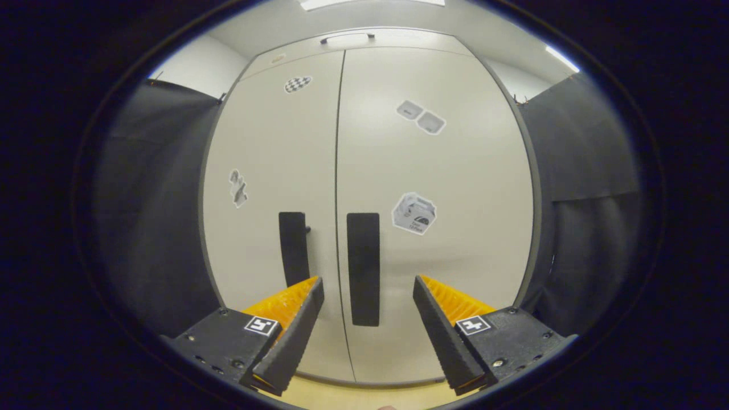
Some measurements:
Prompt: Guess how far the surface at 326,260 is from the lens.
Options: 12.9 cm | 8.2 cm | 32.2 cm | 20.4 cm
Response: 20.4 cm

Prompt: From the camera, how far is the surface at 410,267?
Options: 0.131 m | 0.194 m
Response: 0.194 m

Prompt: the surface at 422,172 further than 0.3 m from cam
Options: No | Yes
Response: No

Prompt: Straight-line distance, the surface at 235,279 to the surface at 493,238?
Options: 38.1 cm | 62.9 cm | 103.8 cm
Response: 38.1 cm

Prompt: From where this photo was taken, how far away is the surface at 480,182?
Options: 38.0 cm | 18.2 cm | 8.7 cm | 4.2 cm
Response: 18.2 cm

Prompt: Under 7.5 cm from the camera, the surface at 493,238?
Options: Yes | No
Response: No

